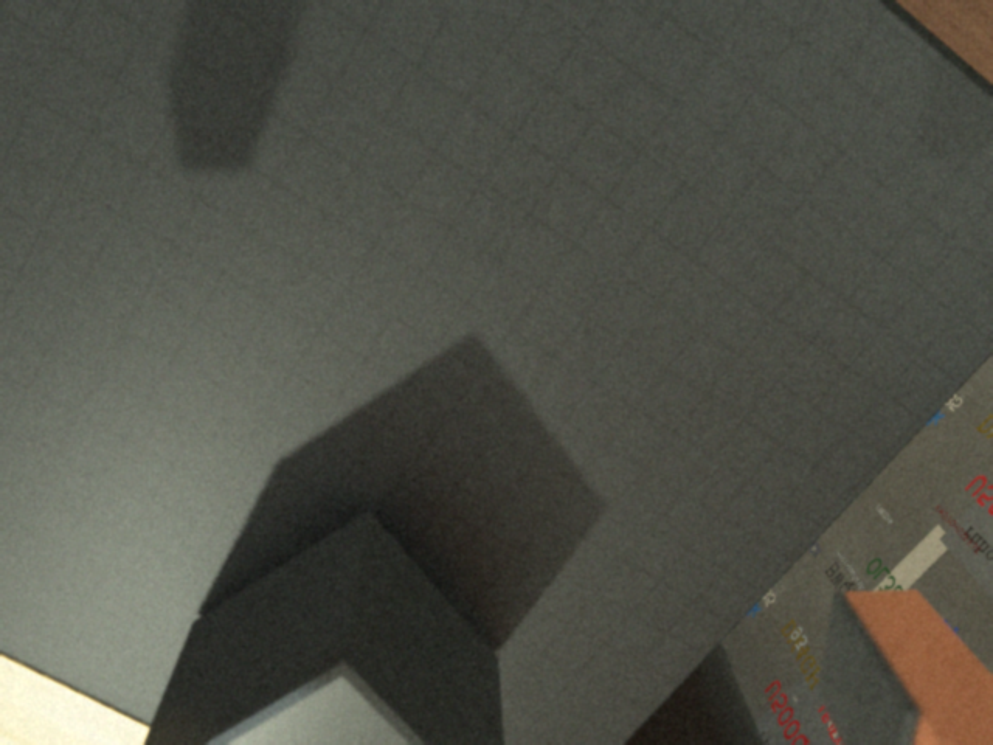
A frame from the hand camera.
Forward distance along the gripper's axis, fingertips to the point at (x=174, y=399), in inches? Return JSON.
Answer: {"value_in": 2.2}
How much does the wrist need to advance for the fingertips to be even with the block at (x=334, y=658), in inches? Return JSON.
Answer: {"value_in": 0.8}
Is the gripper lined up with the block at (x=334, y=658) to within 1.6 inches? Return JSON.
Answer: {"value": true}
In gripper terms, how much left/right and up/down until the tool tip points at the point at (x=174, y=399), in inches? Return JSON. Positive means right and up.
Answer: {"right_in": -1.5, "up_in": 0.2}
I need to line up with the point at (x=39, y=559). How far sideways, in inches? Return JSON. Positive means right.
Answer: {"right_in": -2.6}
